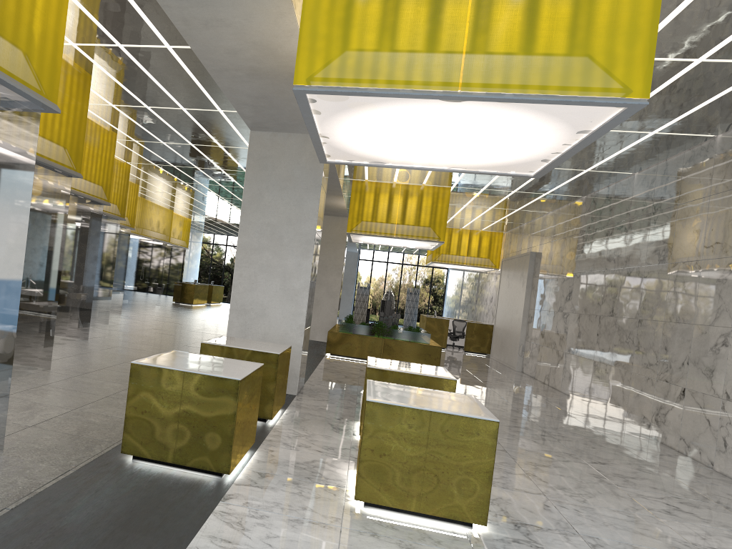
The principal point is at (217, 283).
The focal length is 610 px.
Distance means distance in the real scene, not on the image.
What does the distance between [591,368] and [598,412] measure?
152 cm

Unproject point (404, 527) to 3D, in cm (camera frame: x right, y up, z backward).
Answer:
(183, -239, -598)

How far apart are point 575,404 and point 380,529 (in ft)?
42.4

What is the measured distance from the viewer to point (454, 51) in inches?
220

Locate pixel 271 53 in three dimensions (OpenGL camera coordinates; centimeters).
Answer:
(75, 316, -839)

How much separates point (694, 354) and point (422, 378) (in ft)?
20.2

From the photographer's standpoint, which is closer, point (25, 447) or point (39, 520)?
point (39, 520)

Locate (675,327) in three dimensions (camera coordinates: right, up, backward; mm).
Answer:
(9019, -853, -12033)

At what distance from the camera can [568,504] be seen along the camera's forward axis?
7364 millimetres

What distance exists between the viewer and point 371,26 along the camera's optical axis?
18.9 ft

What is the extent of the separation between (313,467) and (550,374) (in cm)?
1517

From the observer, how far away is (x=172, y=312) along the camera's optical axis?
33.4 m

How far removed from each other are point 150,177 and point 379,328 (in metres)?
10.9

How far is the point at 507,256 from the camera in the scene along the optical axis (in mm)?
27761

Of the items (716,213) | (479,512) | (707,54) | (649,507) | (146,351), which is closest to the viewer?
(479,512)

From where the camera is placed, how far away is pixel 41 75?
6.53m

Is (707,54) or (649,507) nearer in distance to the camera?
(649,507)

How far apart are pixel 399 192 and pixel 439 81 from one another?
14616 millimetres

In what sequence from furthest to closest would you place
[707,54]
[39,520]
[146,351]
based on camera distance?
1. [146,351]
2. [707,54]
3. [39,520]

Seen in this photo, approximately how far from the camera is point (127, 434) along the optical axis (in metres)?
6.94

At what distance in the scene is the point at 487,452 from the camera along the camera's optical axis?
6019 millimetres

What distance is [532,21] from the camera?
17.8 feet

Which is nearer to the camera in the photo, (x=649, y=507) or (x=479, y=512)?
(x=479, y=512)
